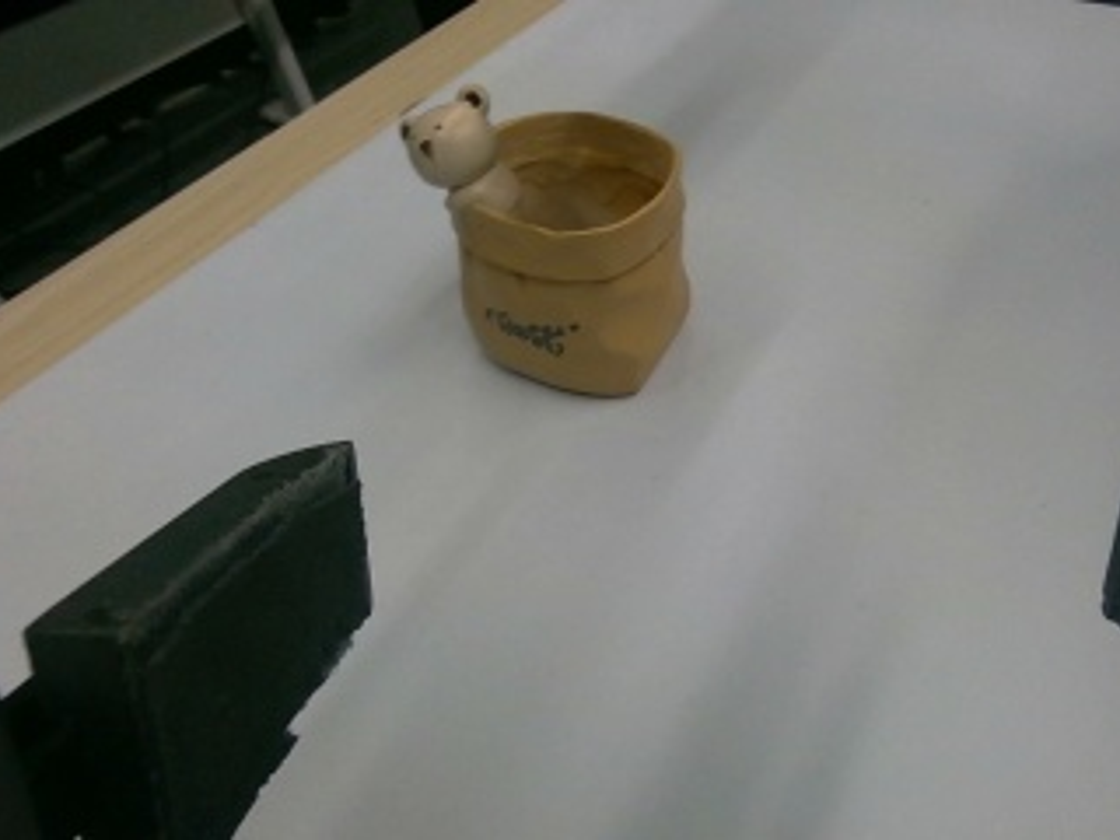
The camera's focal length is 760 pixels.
What width must the gripper clear to close on the cup?
a. 4 cm
b. 7 cm
c. 15 cm
d. 2 cm

b

